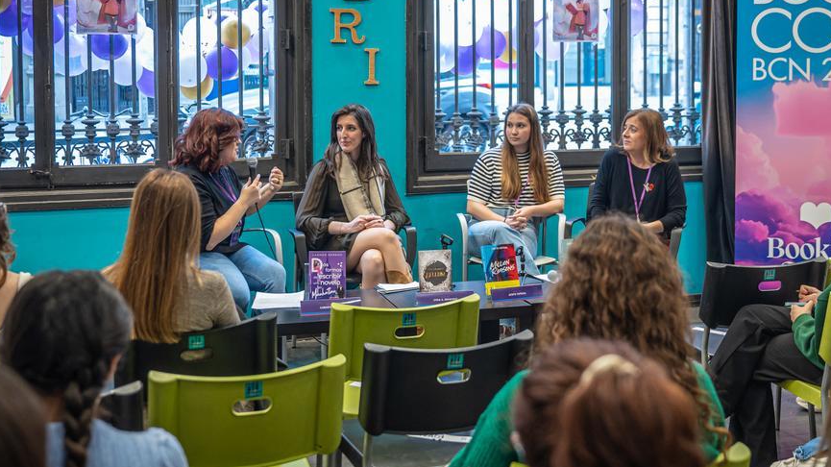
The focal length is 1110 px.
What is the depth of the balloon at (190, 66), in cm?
589.1
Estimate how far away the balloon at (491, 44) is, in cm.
649.6
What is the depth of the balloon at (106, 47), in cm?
573.4
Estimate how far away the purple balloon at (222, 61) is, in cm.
596.1
